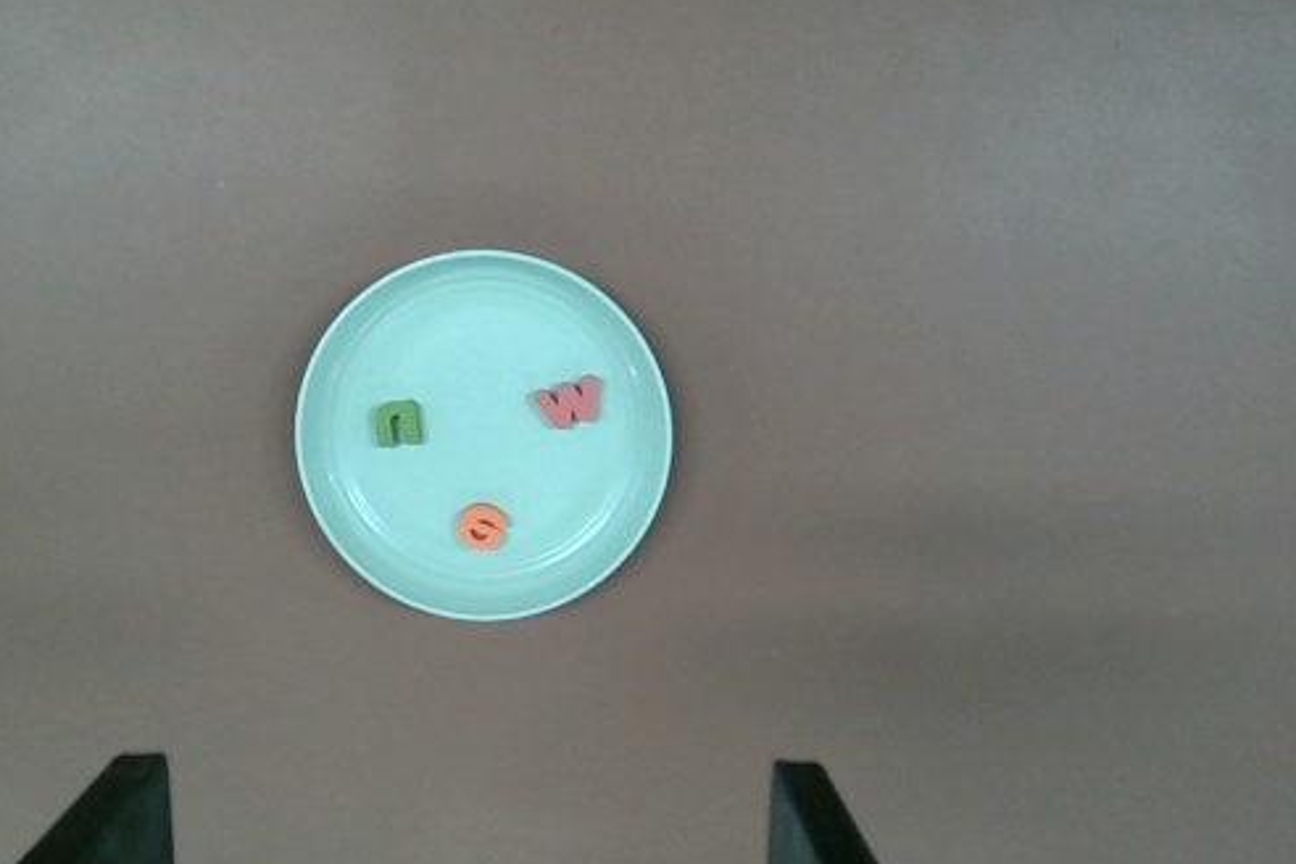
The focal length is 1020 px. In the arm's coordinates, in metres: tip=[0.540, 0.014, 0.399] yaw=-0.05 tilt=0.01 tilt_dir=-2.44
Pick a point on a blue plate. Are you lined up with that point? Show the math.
Blue plate: at (483, 428)
Going straight down, the gripper lands at: (526, 431)
Offset right in the image ≈ -0.023 m
Offset up in the image ≈ 0.002 m
Image right, in the arm's axes = (cos(yaw), sin(yaw)) = (cos(-0.05), sin(-0.05)) = (0.999, -0.050)
Image up, in the arm's axes = (-sin(yaw), cos(yaw)) = (0.050, 0.999)
Move = offset right × image right + offset up × image up = -0.023 × (0.999, -0.050) + 0.002 × (0.050, 0.999) = (-0.023, 0.003) m
Goal = tip + move = (0.540, 0.014) + (-0.023, 0.003) = (0.517, 0.017) m
Distance to move = √((-0.023)² + 0.003²) = 0.023 m
Lined up (within 0.02 m)? 0.023 ≥ 0.02, so no
